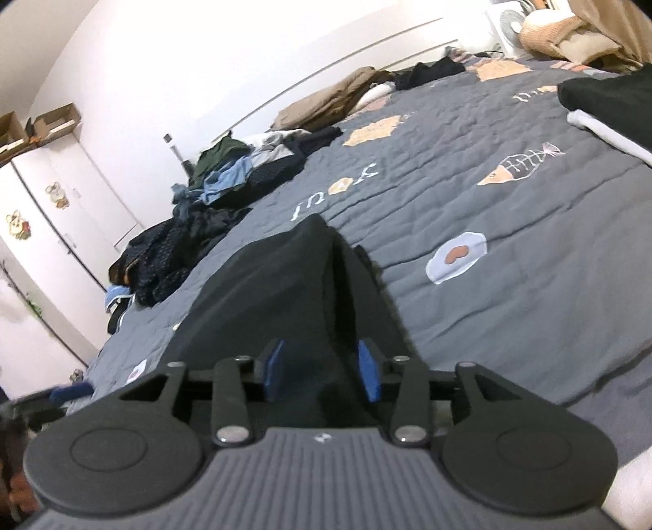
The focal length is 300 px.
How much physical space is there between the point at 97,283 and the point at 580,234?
8.258 feet

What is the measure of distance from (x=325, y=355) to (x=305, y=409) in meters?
0.042

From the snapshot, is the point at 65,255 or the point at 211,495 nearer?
the point at 211,495

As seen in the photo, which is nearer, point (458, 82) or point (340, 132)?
point (458, 82)

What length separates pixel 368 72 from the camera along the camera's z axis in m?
1.373

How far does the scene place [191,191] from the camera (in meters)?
1.033

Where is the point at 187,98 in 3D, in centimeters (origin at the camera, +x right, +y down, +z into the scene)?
(-96.0, -124.1, 173.9)

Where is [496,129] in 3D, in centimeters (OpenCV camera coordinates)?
(31.1, -25.7, 43.1)

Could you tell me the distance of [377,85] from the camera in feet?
4.471

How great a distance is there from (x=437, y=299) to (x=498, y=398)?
188mm

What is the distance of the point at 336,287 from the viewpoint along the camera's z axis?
281 millimetres

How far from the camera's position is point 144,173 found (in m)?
2.116

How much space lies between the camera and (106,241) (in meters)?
2.006

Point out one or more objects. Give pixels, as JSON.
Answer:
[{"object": "white wardrobe", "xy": [53, 204]}]

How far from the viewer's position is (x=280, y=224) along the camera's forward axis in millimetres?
632

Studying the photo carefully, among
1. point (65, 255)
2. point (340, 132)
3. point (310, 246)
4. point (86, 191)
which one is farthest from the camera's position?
point (86, 191)

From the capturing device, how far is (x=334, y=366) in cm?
18.9

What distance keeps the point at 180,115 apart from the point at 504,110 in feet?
6.936
